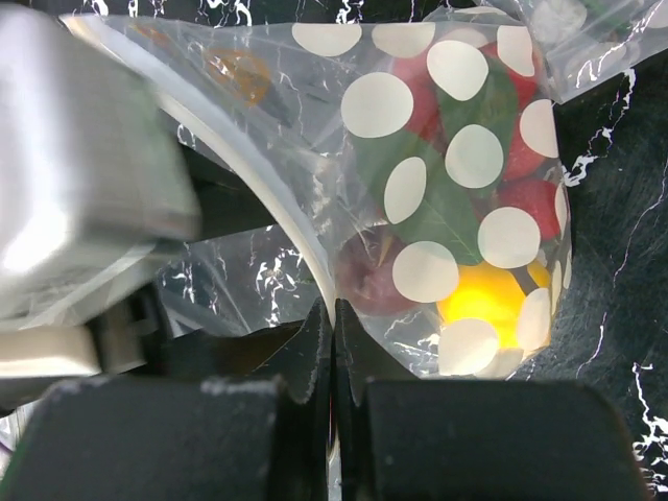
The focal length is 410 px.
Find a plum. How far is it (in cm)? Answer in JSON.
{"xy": [365, 260], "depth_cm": 17.4}
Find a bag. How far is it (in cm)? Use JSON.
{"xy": [395, 145], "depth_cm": 17.2}
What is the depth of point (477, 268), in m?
0.19
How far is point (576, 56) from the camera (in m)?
0.24
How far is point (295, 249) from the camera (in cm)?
38.1
